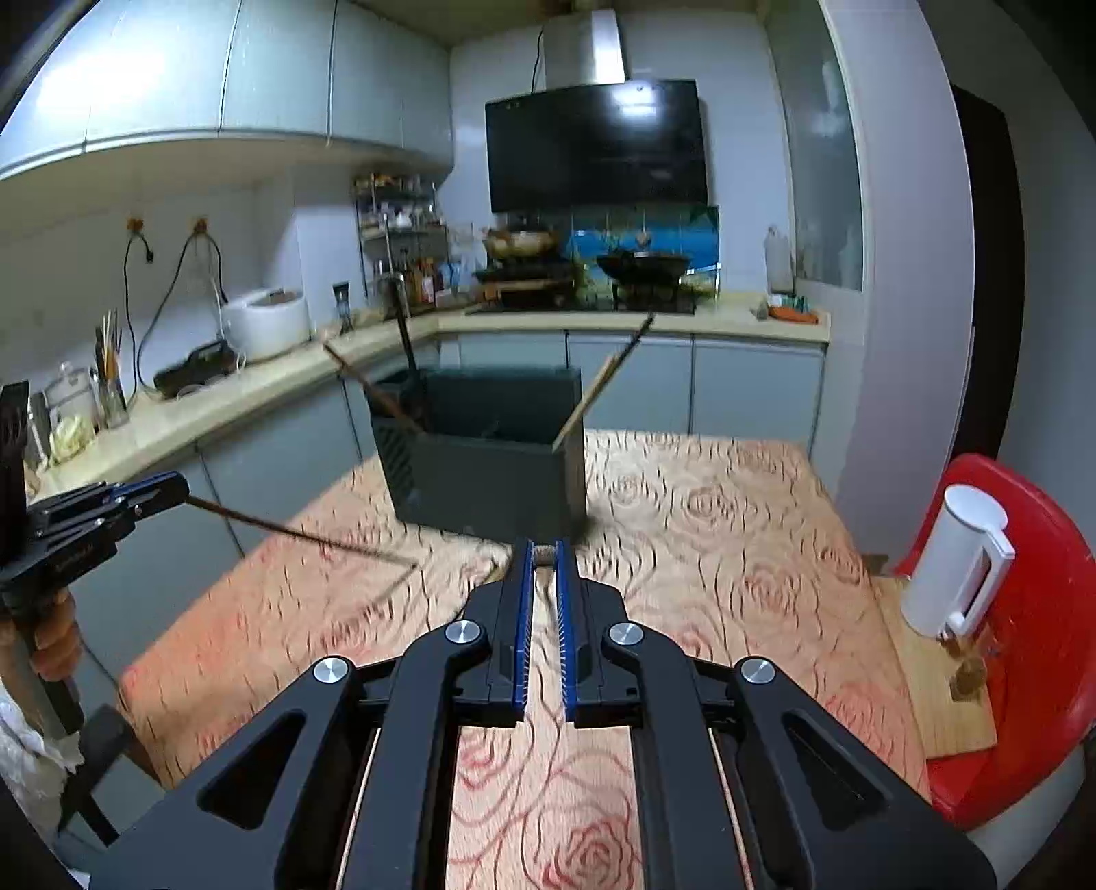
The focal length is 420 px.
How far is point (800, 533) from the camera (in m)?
0.380
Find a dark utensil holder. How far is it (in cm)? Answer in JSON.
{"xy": [485, 474], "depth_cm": 38.3}
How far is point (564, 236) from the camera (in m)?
1.386
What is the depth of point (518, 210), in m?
1.482
